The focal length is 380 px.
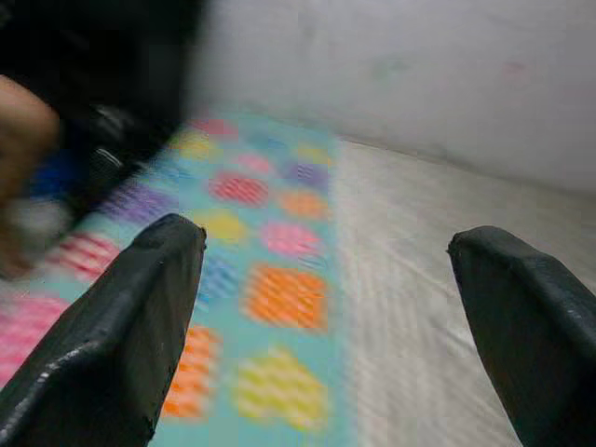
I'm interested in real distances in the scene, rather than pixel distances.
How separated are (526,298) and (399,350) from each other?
1.768 feet

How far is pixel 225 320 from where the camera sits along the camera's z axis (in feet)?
1.741

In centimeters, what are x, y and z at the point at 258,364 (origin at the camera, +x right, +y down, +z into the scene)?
(-4.9, 18.1, 48.3)

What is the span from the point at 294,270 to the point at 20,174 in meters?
0.652

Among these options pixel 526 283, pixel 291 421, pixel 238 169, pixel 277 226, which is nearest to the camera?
pixel 526 283

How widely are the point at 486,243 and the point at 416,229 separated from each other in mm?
854

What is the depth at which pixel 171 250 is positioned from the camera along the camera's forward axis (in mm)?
77

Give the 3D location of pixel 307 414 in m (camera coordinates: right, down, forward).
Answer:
(0.012, 0.223, 0.441)

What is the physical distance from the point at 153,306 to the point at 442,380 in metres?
0.562

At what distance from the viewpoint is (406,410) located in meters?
0.483

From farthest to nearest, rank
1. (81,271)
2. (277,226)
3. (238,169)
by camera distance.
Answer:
(238,169) → (277,226) → (81,271)

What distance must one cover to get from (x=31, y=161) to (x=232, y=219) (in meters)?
0.484

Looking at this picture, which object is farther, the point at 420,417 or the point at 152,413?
the point at 420,417

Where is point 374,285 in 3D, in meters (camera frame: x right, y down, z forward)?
(0.140, 0.115, 0.687)

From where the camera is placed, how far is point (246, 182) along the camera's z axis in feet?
2.950

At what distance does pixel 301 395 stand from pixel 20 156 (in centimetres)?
78.3

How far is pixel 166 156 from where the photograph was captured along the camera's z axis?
90.9cm

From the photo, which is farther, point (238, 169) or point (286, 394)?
point (238, 169)

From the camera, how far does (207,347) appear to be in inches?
19.12

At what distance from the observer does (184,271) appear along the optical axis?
0.282 feet

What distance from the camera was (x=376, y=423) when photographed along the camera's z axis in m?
0.458

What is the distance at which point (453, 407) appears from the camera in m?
0.502

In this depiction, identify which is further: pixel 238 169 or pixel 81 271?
pixel 238 169
